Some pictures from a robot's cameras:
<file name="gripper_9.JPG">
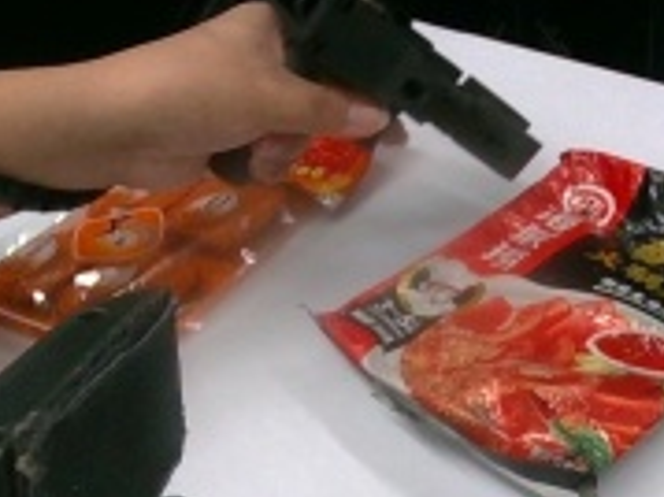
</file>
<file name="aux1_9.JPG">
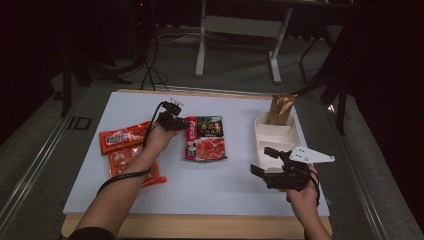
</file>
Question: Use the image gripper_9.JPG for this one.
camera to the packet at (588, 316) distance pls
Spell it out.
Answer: thirty-three centimetres

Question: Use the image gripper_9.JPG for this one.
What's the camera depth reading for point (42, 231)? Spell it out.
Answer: fifty-three centimetres

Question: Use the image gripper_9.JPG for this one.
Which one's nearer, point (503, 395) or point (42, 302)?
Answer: point (503, 395)

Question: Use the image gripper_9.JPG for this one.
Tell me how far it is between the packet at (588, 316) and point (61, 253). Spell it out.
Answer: twenty-nine centimetres

